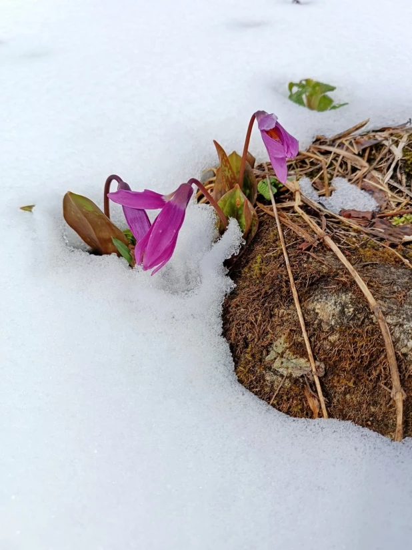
Set the gripper width for the green leafy plant at (236, 192): how wide is it? Spell it out.
One inch
Find the depth of the green leafy plant at (236, 192). Spell it out.
Fifteen inches
Estimate the camera's range to the mossy rock at (325, 326). Spell it out.
Fourteen inches
Is the flower petal at (167, 227) more than 1 inch wide, edge to edge? (yes/no)
No
